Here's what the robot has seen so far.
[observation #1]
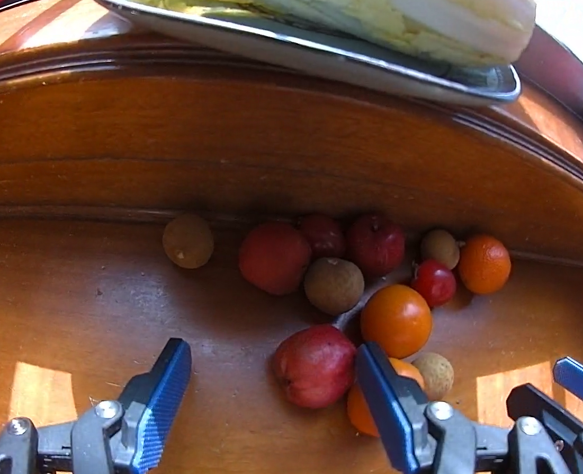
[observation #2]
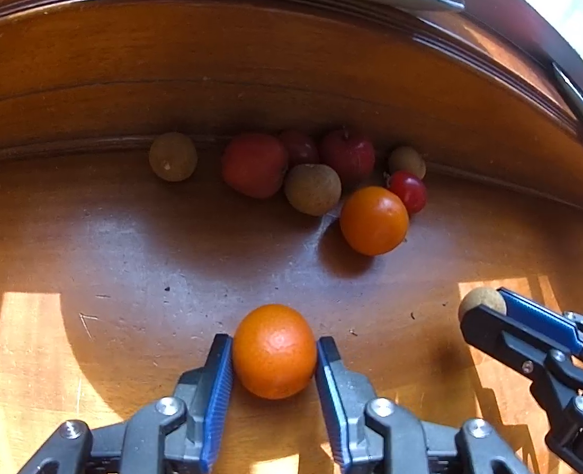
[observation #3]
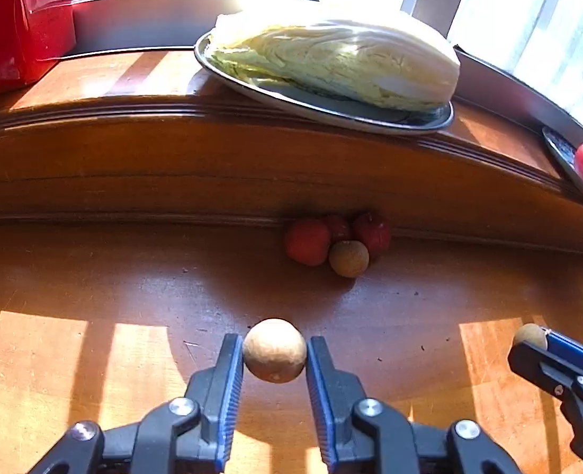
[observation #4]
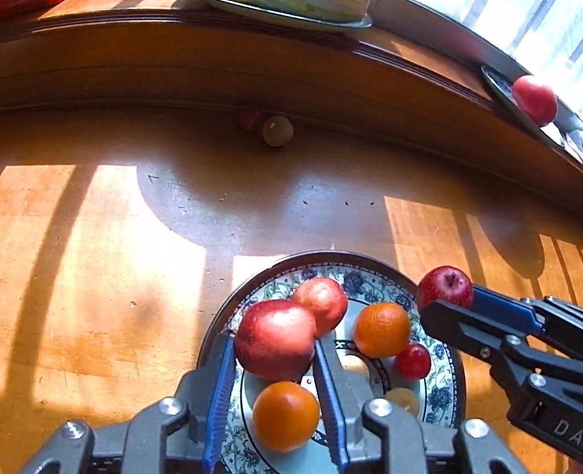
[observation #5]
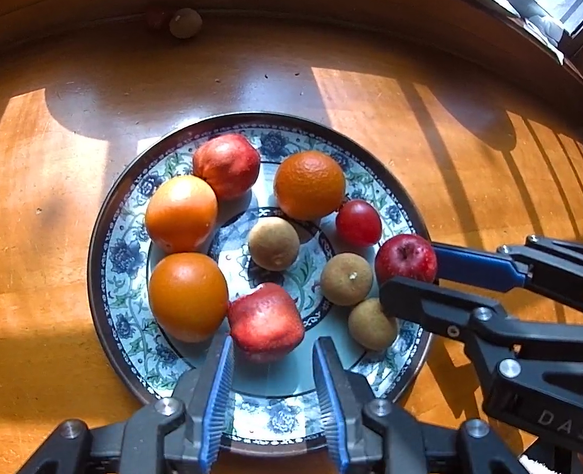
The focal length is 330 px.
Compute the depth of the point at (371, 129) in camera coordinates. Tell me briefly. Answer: Roughly 23.0 cm.
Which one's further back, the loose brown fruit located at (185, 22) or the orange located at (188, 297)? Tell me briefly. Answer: The loose brown fruit is more distant.
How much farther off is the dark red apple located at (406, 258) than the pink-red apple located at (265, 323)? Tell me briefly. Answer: 2.1 cm.
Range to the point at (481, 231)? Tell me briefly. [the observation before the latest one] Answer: It's 31.3 cm away.
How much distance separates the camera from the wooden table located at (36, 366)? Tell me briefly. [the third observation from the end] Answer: Around 14.1 cm.
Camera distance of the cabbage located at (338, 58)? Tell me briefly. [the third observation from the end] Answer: Looks like 15.5 cm.
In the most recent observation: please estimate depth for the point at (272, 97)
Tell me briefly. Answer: The camera is 21.6 cm from the point at (272, 97).
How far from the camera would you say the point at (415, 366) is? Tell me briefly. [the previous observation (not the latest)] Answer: It's about 17.9 cm away.
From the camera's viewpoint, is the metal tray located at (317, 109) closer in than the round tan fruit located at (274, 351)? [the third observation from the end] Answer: no
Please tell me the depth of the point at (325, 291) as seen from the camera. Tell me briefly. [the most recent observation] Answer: 14.9 cm or so.
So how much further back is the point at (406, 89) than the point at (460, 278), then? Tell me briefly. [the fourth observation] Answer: 13.7 cm behind.
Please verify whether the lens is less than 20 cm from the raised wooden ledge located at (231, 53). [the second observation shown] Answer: yes
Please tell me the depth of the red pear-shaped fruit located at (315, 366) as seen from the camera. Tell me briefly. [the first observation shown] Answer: Roughly 11.1 cm.
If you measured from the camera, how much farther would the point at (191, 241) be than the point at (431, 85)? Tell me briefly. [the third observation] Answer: Close to 6.4 cm.
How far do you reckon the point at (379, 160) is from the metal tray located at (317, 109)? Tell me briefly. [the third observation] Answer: The distance is about 8.5 cm.
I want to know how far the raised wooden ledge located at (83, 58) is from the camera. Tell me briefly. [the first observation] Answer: Estimated at 8.7 cm.
